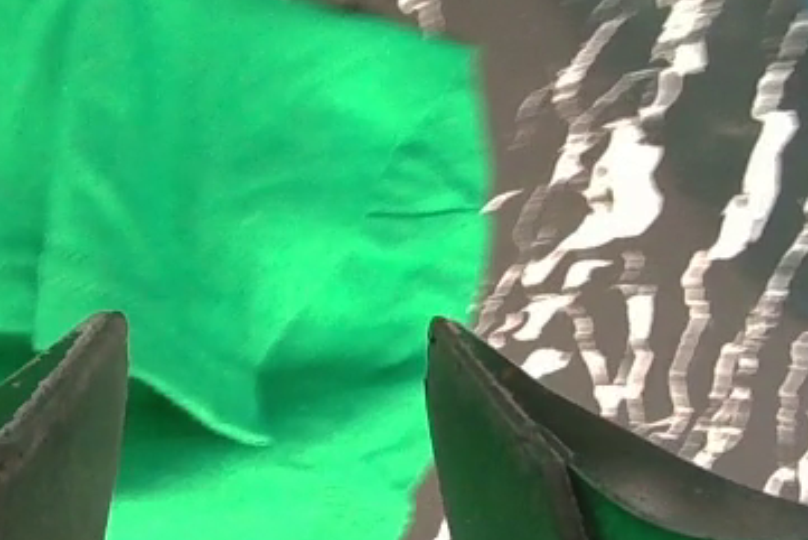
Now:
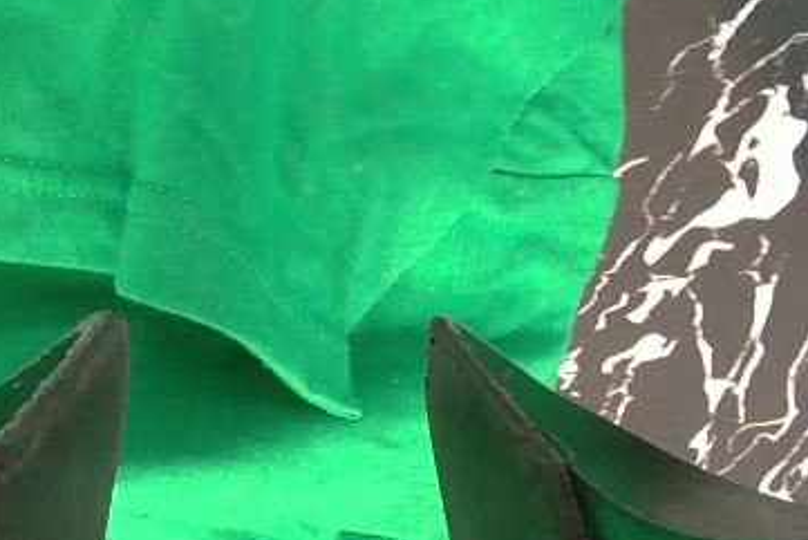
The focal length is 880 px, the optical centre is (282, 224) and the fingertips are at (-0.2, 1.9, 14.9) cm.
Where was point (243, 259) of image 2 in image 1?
[148, 309]
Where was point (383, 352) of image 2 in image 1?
[289, 384]
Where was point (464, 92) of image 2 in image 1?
[337, 147]
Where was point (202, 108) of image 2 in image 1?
[102, 179]
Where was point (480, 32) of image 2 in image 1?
[346, 94]
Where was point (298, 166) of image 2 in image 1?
[193, 224]
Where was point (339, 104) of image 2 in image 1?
[225, 166]
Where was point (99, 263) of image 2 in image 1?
[19, 323]
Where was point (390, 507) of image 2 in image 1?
[312, 527]
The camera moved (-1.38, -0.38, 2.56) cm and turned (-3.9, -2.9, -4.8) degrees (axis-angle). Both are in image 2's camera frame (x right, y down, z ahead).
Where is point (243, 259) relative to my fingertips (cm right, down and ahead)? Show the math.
Match in image 1: (148, 309)
Lens distortion: small
With the camera's turn undone = (148, 309) rotated by (3.9, 2.9, 4.8) degrees = (190, 239)
Shift in x = 190 − 243 = -53 px
Pixels from centre = 190 − 282 = -92 px
Depth = (focal length × move right − pixels from centre × move ahead) / shift = (880 × (-1.38) − (-92) × 2.56) / (-53) = (-1214.4 − (-235.52)) / (-53) = -978.88 / (-53) = 18.5 cm
Right of the camera = (x − centre x) × depth / focal length = (243 − 282) × 18.5 / 880 = -0.8 cm
Down from the camera = (y − centre y) × depth / focal length = (259 − 224) × 18.5 / 880 = 0.7 cm
Offset = (right, down, depth) − fingertips = (-0.8, 0.7, 18.5) − (-0.2, 1.9, 14.9) = (-0.6, -1.2, 3.6) cm
Between the fingers? no
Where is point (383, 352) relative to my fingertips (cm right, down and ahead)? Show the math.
Match in image 1: (289, 384)
Lens distortion: small
With the camera's turn undone = (289, 384) rotated by (3.9, 2.9, 4.8) degrees = (322, 325)
Shift in x = 322 − 383 = -61 px
Pixels from centre = 322 − 282 = 40 px
Depth = (focal length × move right − pixels from centre × move ahead) / shift = (880 × (-1.38) − 40 × 2.56) / (-61) = (-1214.4 − 102.4) / (-61) = -1316.8 / (-61) = 21.6 cm
Right of the camera = (x − centre x) × depth / focal length = (383 − 282) × 21.6 / 880 = 2.5 cm
Down from the camera = (y − centre y) × depth / focal length = (352 − 224) × 21.6 / 880 = 3.1 cm
Offset = (right, down, depth) − fingertips = (2.5, 3.1, 21.6) − (-0.2, 1.9, 14.9) = (2.7, 1.2, 6.7) cm
Between the fingers? no
